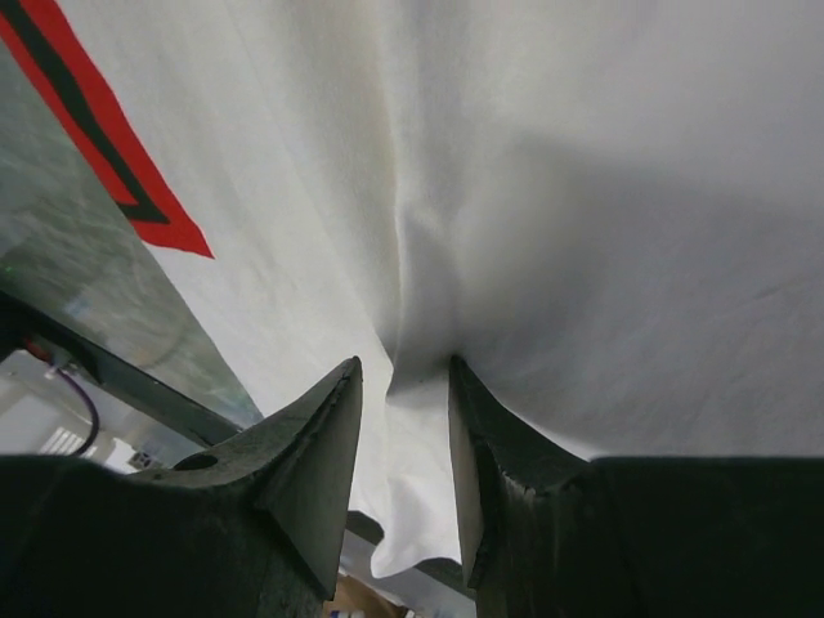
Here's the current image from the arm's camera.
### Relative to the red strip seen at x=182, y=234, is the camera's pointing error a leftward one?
no

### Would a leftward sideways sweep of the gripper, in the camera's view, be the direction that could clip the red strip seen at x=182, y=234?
yes

